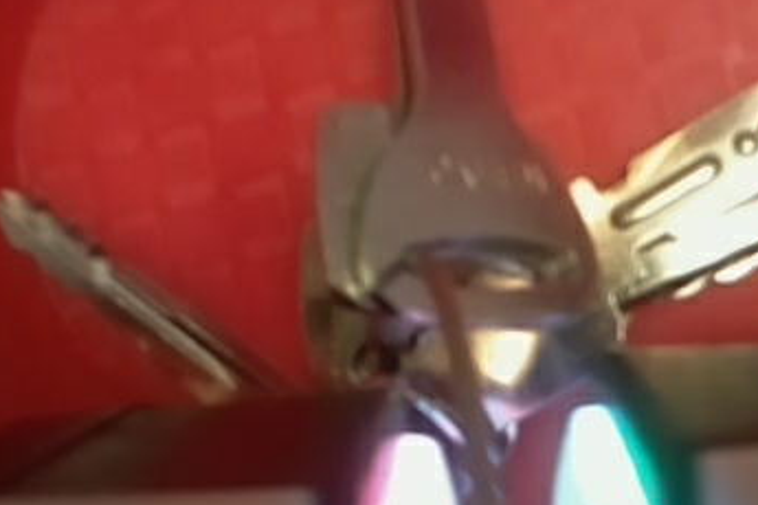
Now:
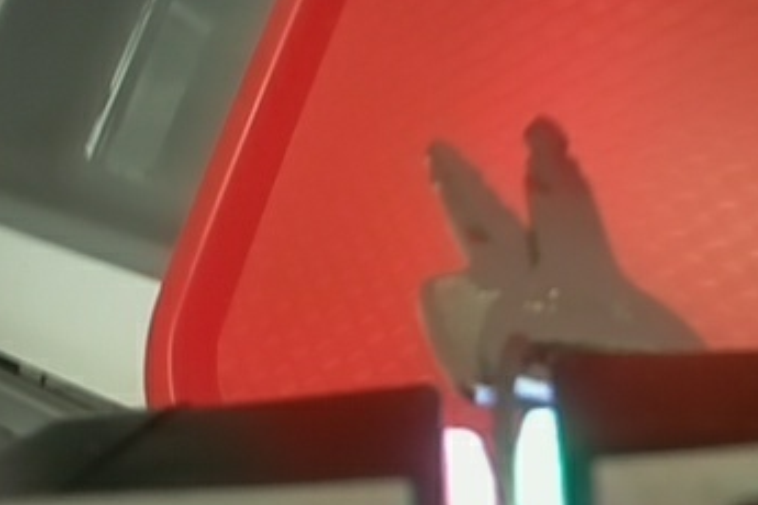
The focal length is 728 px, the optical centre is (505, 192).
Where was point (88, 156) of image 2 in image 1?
out of view
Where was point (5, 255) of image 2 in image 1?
out of view
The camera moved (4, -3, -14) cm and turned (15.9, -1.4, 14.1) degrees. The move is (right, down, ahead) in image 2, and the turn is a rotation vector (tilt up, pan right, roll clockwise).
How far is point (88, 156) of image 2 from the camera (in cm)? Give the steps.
In image 1: out of view, so can't triangulate
Depth ≈ 27.4 cm
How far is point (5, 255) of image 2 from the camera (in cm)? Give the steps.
In image 1: out of view, so can't triangulate
Depth ≈ 26.0 cm
